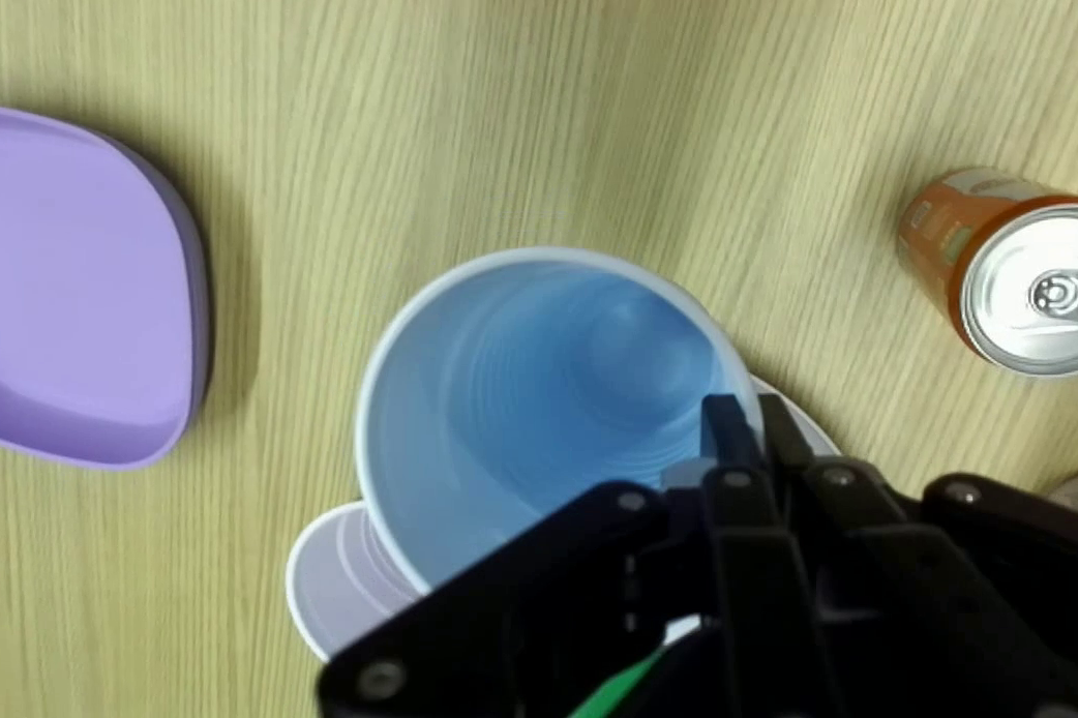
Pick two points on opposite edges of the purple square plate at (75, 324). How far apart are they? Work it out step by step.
True span ~ 17.5 cm
Opposite edges: (73, 126), (73, 464)
Apparent span = 464 - 126 = 338 px
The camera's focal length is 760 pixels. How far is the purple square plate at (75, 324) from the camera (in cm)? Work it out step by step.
Distance = focal length * true span / apparent span = 760 * 17.5 / 338 = 39.3 cm
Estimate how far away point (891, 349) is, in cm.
34.6
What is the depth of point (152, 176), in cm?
36.6
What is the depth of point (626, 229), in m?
0.35
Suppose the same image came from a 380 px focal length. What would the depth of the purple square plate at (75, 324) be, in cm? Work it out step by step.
Distance = focal length * true span / apparent span = 380 * 17.5 / 338 = 19.7 cm
